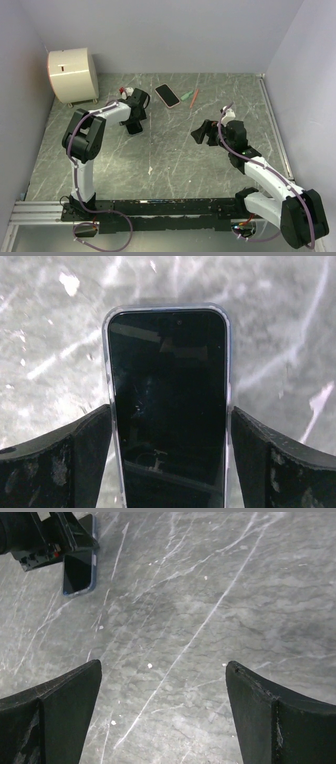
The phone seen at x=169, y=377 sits 6 inches from the camera.
